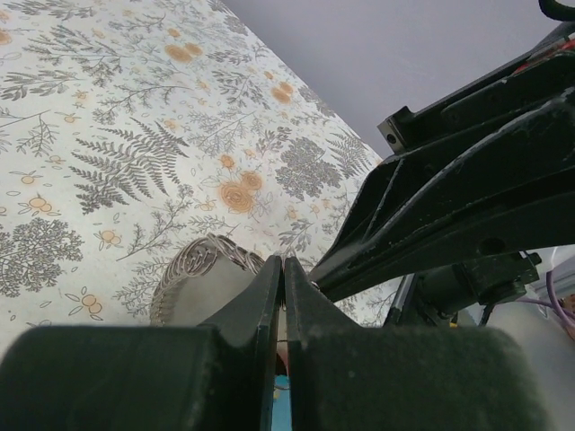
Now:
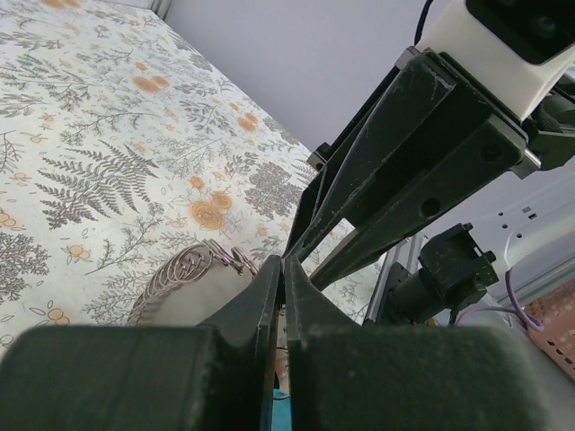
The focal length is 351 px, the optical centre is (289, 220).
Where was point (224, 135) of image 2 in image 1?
[257, 108]
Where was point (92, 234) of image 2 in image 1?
[123, 219]
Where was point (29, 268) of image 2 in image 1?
[64, 254]
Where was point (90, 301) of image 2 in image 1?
[121, 287]
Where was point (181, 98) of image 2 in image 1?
[214, 67]
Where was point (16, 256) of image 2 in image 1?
[52, 242]
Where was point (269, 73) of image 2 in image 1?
[308, 37]
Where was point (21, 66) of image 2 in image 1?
[54, 39]
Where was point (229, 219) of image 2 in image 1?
[258, 201]
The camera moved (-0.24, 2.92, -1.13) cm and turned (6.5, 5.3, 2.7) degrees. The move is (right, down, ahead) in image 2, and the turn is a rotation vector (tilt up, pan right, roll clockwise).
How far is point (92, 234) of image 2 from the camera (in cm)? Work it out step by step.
Match in image 1: (123, 219)
Lens distortion: small
Corrected for the turn = (123, 219) rotated by (-6.5, -5.3, -2.7) degrees = (81, 269)
Shift in y = 269 - 234 = 35 px
Pixels from centre = 269 - 220 = 49 px
Depth = (focal length × move down - pixels from centre × move ahead) / shift = (351 × 2.92 - 49 × (-1.13)) / 35 = (1024.92 - (-55.37)) / 35 = 1080.29 / 35 = 30.9 cm
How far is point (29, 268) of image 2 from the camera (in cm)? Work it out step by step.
Match in image 1: (64, 254)
Lens distortion: small
Corrected for the turn = (64, 254) rotated by (-6.5, -5.3, -2.7) degrees = (13, 311)
Shift in y = 311 - 268 = 43 px
Pixels from centre = 311 - 220 = 91 px
Depth = (focal length × move down - pixels from centre × move ahead) / shift = (351 × 2.92 - 91 × (-1.13)) / 43 = (1024.92 - (-102.83)) / 43 = 1127.75 / 43 = 26.2 cm
